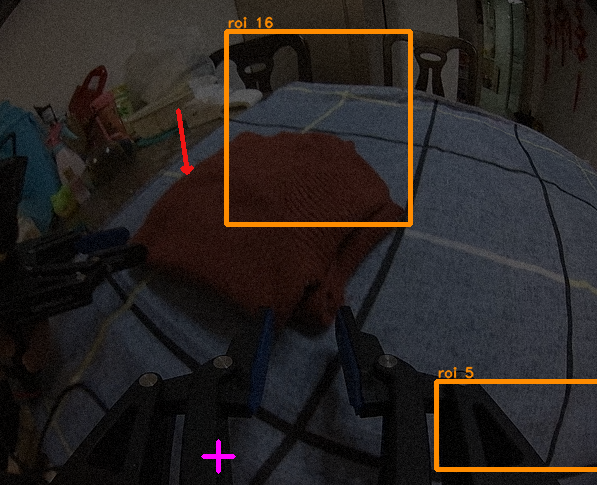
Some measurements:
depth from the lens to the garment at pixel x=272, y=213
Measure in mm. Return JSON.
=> {"answer_mm": 163}
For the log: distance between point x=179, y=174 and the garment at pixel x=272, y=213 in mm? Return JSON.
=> {"answer_mm": 217}
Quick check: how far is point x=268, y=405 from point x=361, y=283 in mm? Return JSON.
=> {"answer_mm": 94}
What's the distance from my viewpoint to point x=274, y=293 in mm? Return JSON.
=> {"answer_mm": 134}
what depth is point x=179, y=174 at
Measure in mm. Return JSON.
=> {"answer_mm": 307}
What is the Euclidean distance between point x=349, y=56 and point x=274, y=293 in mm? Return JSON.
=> {"answer_mm": 1087}
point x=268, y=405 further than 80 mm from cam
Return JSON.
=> {"answer": true}
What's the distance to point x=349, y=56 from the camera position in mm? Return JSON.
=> {"answer_mm": 828}
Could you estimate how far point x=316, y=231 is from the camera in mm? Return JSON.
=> {"answer_mm": 145}
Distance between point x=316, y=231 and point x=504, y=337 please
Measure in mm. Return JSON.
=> {"answer_mm": 139}
